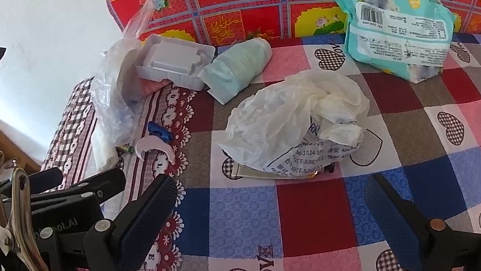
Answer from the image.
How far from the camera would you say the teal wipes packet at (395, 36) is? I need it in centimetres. approximately 30.1 cm
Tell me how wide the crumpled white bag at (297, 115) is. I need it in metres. approximately 0.105 m
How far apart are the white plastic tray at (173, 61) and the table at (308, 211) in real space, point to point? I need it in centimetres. approximately 27.2 cm
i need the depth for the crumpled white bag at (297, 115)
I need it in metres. approximately 0.227 m
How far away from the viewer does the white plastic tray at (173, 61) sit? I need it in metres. approximately 0.320 m
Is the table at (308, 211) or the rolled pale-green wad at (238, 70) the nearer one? the table
